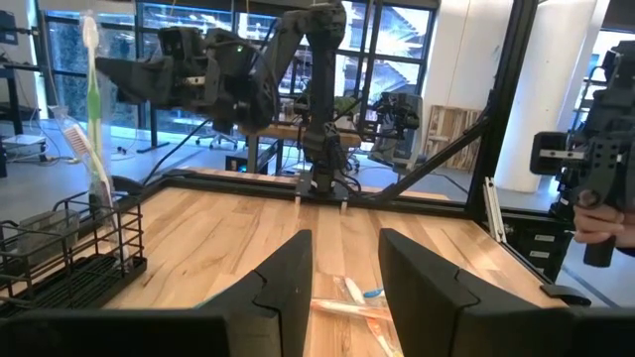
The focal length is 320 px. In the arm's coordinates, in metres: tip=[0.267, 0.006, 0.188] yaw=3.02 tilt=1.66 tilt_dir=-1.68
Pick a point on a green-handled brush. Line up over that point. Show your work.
Green-handled brush: pixel (92, 110)
Where the gripper would land: below the image
Error right in the image ≈ -0.265 m
Error up in the image ≈ 0.258 m
Image right, in the arm's axes = (cos(yaw), sin(yaw)) = (cos(3.02), sin(3.02)) = (-0.993, 0.121)
Image up, in the arm's axes = (-sin(yaw), cos(yaw)) = (-0.121, -0.993)
Move = error right × image right + error up × image up = -0.265 × (-0.993, 0.121) + 0.258 × (-0.121, -0.993) = (0.232, -0.288) m
New position = tip + move = (0.267, 0.006) + (0.232, -0.288) = (0.499, -0.282) m
Length of the move = √(0.232² + (-0.288)²) = 0.370 m
Already lined up (within 0.02 m)? 0.370 ≥ 0.02, so no
